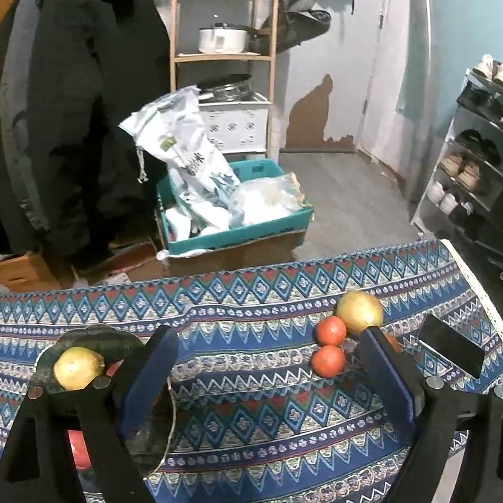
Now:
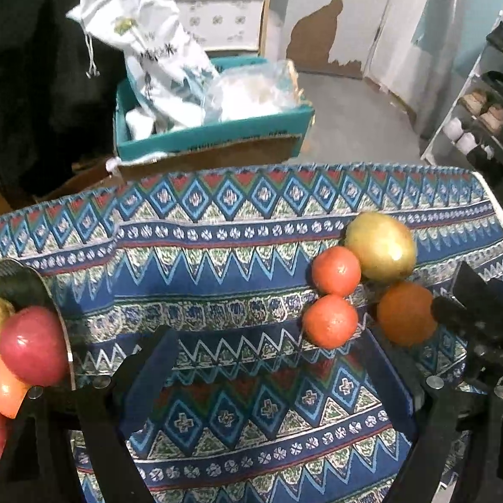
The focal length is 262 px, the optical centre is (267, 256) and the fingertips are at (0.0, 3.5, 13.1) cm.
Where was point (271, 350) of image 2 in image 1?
[293, 380]
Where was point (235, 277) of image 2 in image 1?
[268, 338]
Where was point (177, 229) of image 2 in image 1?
[230, 310]
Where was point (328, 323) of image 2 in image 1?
[327, 361]
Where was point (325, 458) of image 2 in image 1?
[333, 447]
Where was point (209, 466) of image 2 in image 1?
[259, 450]
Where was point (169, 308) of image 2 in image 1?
[230, 357]
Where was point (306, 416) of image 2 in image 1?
[318, 419]
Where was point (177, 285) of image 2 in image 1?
[234, 344]
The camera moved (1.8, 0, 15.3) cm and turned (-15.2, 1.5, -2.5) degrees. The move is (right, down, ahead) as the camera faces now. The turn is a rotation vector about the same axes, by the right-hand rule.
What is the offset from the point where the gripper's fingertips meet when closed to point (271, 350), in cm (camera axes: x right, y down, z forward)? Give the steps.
Same point in image 1: (293, 380)
Lens distortion: too large to triangulate
Depth by eye ≈ 21.3 cm
Right of the camera ≈ 0.4 cm
Down from the camera ≈ 8.0 cm
Offset = (right, down, depth) - fingertips = (0.4, 8.0, 21.3) - (0.0, 3.5, 13.1) = (0.4, 4.5, 8.2) cm
Between the fingers? no
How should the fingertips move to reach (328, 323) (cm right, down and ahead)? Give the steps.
Same point in image 1: (327, 361)
Lens distortion: too large to triangulate
Depth by eye ≈ 19.6 cm
Right of the camera ≈ 4.8 cm
Down from the camera ≈ 5.2 cm
Offset = (right, down, depth) - fingertips = (4.8, 5.2, 19.6) - (0.0, 3.5, 13.1) = (4.8, 1.7, 6.5) cm
Between the fingers? no
